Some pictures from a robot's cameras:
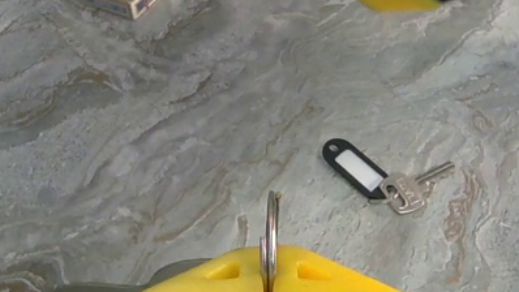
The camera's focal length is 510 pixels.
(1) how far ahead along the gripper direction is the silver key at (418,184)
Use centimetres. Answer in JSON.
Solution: {"result_cm": 18.4}
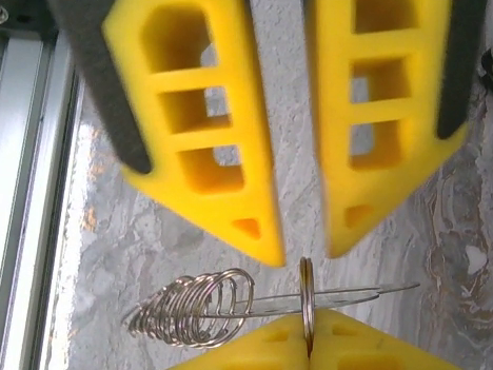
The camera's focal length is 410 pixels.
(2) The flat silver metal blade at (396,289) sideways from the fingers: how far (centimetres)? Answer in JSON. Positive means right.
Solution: {"right_cm": 6.5}
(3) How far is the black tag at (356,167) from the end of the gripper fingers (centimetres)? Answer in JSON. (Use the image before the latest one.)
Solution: {"result_cm": 22.9}
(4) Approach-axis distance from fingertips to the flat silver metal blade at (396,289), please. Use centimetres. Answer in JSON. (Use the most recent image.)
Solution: {"result_cm": 16.3}
